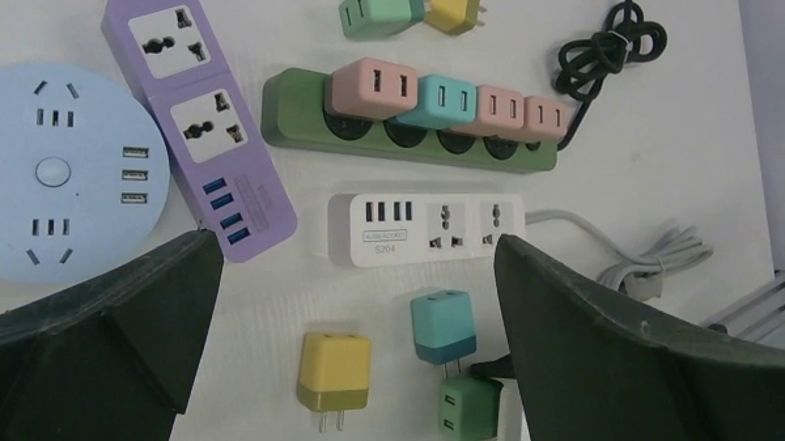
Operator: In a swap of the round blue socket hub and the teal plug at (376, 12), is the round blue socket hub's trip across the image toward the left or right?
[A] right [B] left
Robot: [A] right
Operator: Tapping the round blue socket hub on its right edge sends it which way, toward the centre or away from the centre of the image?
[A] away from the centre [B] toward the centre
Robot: [A] away from the centre
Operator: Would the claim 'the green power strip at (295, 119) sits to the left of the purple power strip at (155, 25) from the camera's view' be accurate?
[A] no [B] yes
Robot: [A] no
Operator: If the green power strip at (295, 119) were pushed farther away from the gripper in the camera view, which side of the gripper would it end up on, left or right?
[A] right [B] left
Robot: [B] left
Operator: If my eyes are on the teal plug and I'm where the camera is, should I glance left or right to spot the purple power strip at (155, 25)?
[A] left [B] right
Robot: [A] left
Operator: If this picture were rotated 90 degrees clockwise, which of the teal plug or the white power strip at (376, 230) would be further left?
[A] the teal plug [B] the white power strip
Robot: [B] the white power strip
